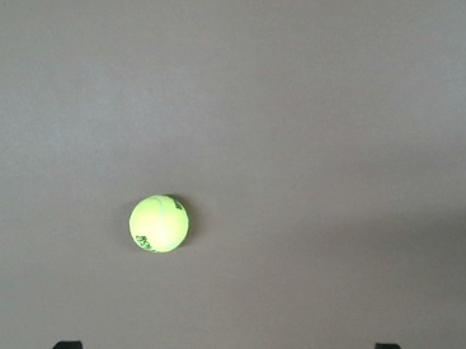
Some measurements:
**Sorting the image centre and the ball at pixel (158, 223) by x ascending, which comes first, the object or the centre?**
the object

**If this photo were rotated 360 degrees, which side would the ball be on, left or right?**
left

